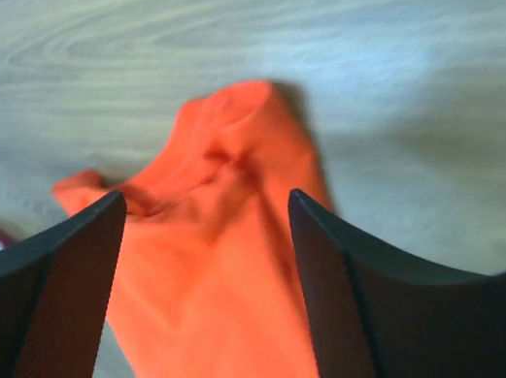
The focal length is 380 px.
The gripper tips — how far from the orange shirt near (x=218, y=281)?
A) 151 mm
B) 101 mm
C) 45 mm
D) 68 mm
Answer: B)
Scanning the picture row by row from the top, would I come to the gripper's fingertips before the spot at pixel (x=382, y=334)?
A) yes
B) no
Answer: A)
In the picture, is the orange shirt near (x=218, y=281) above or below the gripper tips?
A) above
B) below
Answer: B)
